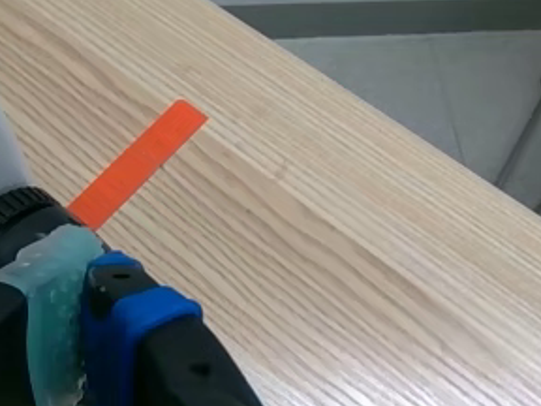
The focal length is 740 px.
### Estimate how far the spot at (x=218, y=378) lies from the spot at (x=154, y=230) in the physical scene. I need it in mm.
Straight line: 292 mm.

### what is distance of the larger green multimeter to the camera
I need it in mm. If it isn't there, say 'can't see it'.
can't see it

